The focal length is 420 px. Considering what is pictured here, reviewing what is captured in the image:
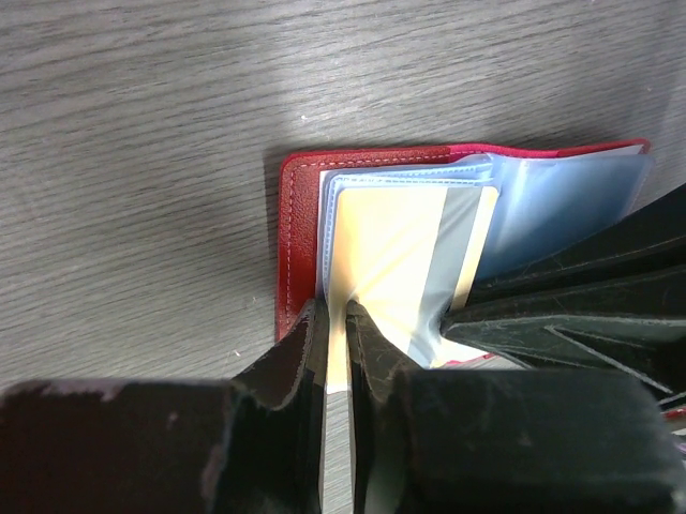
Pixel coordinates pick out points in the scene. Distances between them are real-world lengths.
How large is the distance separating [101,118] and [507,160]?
0.404ft

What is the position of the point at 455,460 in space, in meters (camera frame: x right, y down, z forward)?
(0.008, 0.015, 0.030)

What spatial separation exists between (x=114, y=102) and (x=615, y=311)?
15.3 centimetres

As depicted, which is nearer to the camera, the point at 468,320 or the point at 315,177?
the point at 315,177

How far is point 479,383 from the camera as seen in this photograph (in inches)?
1.35

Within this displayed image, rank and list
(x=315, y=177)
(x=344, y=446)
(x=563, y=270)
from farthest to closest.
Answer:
1. (x=344, y=446)
2. (x=563, y=270)
3. (x=315, y=177)

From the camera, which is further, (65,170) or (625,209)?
(625,209)

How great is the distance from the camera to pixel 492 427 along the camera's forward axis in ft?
0.104

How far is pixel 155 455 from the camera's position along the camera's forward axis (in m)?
0.030

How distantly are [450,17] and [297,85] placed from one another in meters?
0.050

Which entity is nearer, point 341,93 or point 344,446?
point 341,93

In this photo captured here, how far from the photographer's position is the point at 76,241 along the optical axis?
0.367 feet

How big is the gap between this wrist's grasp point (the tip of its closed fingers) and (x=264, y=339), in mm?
28

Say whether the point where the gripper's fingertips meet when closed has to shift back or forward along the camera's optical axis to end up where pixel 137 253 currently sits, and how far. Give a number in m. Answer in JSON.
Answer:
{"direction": "back", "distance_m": 0.029}

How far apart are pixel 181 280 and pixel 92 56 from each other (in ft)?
0.208

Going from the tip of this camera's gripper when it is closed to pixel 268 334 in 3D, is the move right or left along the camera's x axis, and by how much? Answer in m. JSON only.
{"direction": "left", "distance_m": 0.024}

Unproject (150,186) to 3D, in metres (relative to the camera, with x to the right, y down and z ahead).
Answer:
(-0.052, -0.020, 0.113)

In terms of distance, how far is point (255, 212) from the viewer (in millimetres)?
128

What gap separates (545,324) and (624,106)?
0.323ft

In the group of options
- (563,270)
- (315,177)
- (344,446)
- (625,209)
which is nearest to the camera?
(315,177)

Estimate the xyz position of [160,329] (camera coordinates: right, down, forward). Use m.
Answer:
(-0.059, 0.022, 0.134)

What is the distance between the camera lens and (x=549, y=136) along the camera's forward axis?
159 mm

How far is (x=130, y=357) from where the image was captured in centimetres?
13.5

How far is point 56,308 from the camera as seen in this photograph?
0.388 ft

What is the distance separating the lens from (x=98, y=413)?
0.106 ft

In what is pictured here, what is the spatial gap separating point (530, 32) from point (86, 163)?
13.8cm

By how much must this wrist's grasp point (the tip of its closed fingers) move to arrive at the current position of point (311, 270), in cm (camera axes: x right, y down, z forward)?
(-0.8, -1.5, -0.8)
